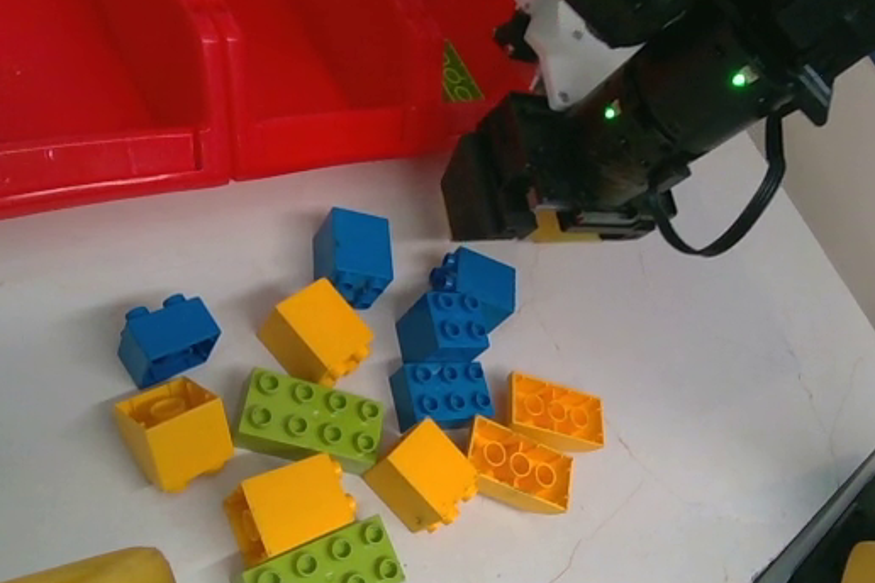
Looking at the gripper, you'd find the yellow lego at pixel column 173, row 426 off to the left in this shot.
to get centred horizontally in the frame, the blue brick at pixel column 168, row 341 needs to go right.
